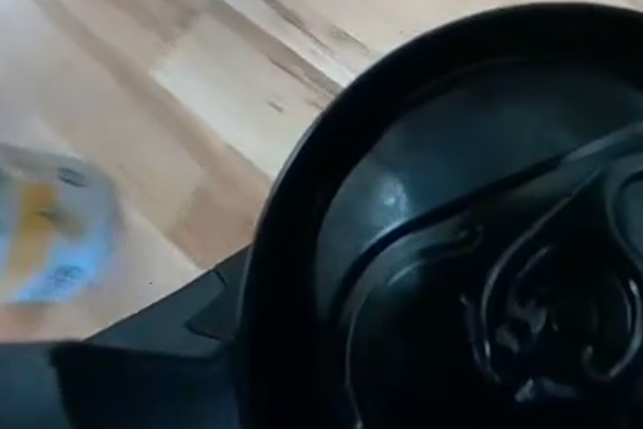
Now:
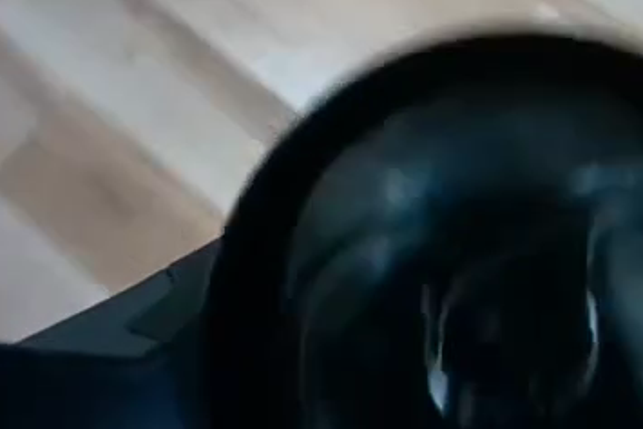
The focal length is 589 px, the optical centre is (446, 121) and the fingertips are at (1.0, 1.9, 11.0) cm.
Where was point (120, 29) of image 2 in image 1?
[266, 84]
